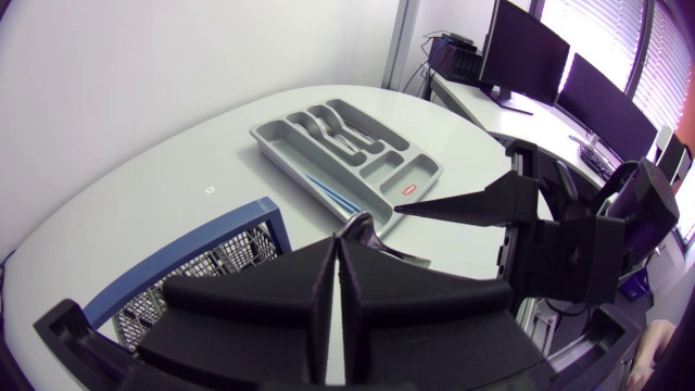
Which of these is closer to the viewer: point (362, 133) or point (341, 355)?
point (341, 355)
Distance of point (211, 363) from the lens? I need it in centimetres. Digits only.
2.8
For my depth test, please say which of point (262, 46) and point (501, 260) is the farther object.
point (262, 46)
depth of point (471, 100)
I need it in centimetres. Digits only.
101.2
What distance is there between point (501, 260) and point (362, 133)? I need it in centimetres. Digits only.
53.4
